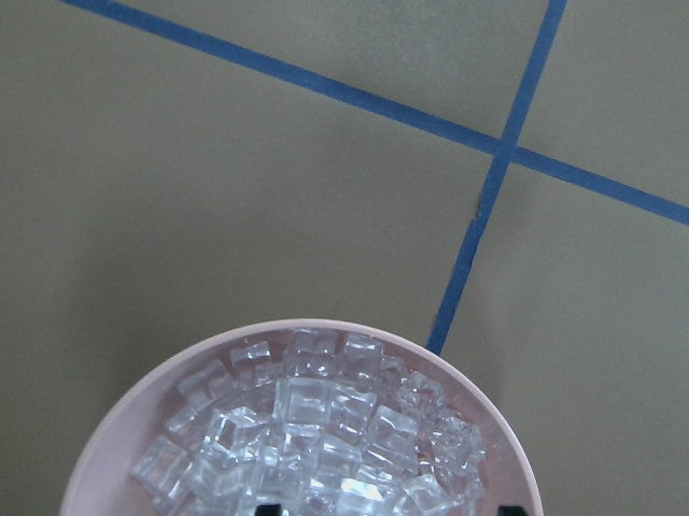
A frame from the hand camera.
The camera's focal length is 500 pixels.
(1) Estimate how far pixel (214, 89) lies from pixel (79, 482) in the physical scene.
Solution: approx 21.0 cm
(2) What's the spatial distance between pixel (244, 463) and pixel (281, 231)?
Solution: 12.8 cm or so.
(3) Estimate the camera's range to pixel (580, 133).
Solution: I'd say 29.8 cm.
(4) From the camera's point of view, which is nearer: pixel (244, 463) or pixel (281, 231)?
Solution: Looks like pixel (244, 463).
